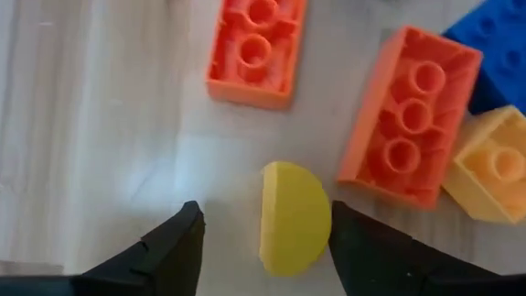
(1) Which has less clearance from the photo's bottom edge, the blue rectangular plastic block at x=491, y=29 or the small yellow block at x=485, y=181?
A: the blue rectangular plastic block B: the small yellow block
Solution: B
(2) In the camera image, is it false that the yellow half-round block at x=295, y=221 isn't on the blue rectangular plastic block at x=491, y=29's left?
A: no B: yes
Solution: B
(3) From the camera's view, a person staring at the small yellow block at x=485, y=181 hears 'look at the yellow half-round block at x=295, y=221'. Which way do they turn, right or left?
A: right B: left
Solution: B
(4) To protect a centred gripper from the orange rectangular plastic block at x=415, y=99, on which side should a bumper pad go, left or right?
A: left B: right
Solution: B
(5) With scissors working down from the picture's top, which of the yellow half-round block at x=295, y=221 or the orange rectangular plastic block at x=415, y=99 do they reach first?
A: the orange rectangular plastic block B: the yellow half-round block
Solution: A
(6) Which direction, left or right, do you sweep the blue rectangular plastic block at x=491, y=29 to get it closer to the gripper, as the camera sees it?
A: right B: left
Solution: B
